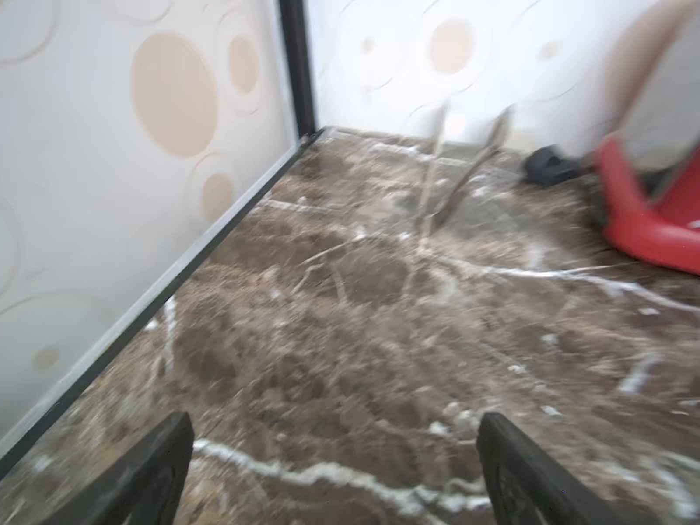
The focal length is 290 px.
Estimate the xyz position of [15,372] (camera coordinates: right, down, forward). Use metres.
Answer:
(-0.253, 0.078, 0.208)

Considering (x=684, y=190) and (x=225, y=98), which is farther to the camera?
(x=225, y=98)

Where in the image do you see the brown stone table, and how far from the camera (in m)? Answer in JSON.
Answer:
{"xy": [328, 319], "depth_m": 0.230}

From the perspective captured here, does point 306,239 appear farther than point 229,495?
Yes

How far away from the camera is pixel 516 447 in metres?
0.079

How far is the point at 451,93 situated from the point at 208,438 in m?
0.461

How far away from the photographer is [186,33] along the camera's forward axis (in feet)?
0.932

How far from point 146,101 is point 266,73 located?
19.7cm

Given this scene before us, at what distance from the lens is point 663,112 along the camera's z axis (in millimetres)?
273

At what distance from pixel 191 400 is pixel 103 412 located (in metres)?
0.058

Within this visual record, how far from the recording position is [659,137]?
0.886ft

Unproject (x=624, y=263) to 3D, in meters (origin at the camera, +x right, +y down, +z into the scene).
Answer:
(0.232, 0.000, 0.262)

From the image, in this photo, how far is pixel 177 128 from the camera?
0.975ft

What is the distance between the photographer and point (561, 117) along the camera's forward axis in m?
0.397

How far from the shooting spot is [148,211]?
28.5 centimetres

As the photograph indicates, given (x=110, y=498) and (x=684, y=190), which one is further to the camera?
(x=684, y=190)

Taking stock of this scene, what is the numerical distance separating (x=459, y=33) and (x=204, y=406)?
0.463 meters

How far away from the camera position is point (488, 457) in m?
0.093
